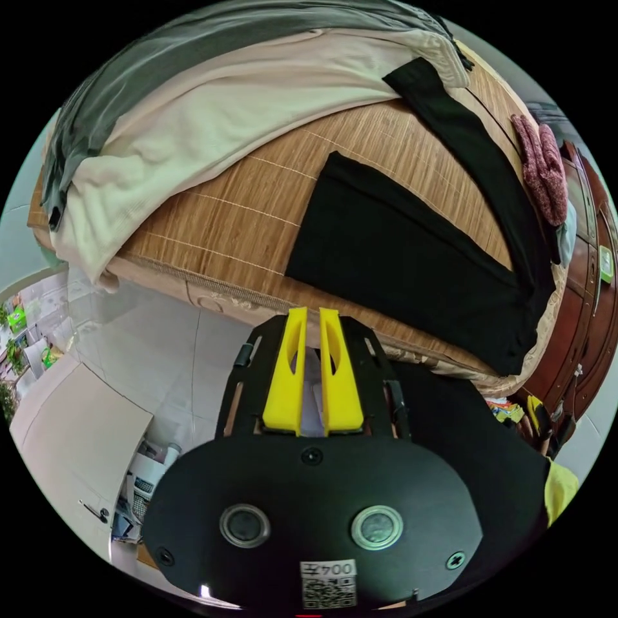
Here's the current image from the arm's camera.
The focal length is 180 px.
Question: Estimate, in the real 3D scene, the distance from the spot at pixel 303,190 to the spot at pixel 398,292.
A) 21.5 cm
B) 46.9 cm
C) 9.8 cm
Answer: A

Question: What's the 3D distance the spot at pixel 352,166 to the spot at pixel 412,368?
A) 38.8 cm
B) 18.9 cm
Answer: A

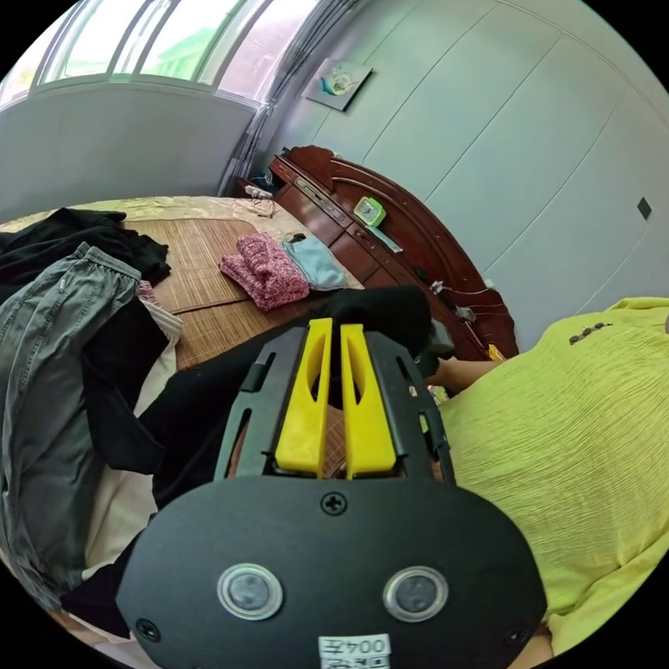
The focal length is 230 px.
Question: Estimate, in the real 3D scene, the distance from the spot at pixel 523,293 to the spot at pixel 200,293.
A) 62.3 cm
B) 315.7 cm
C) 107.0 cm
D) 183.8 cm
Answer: D

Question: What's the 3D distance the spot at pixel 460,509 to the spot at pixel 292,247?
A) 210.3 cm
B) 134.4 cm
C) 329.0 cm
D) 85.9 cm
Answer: B

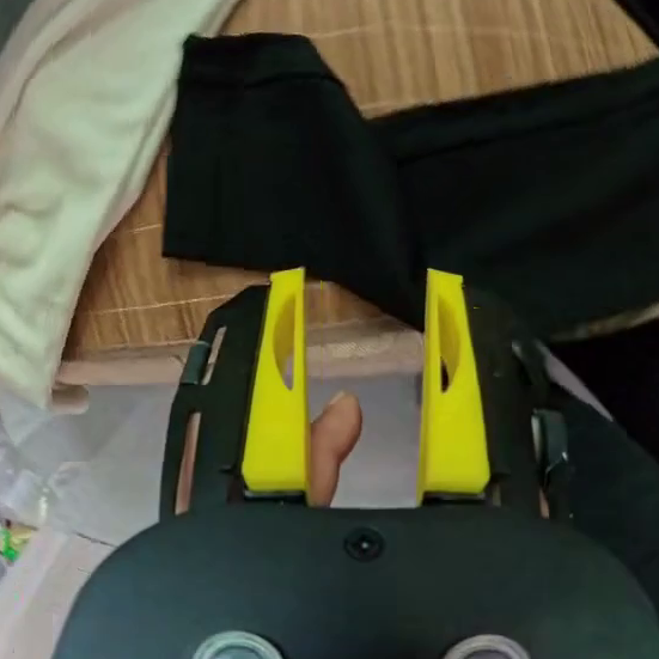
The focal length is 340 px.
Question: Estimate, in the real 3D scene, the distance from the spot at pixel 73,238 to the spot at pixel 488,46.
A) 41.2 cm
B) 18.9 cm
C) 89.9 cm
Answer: A

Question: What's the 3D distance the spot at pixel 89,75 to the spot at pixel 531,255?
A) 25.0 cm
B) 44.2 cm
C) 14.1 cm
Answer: B

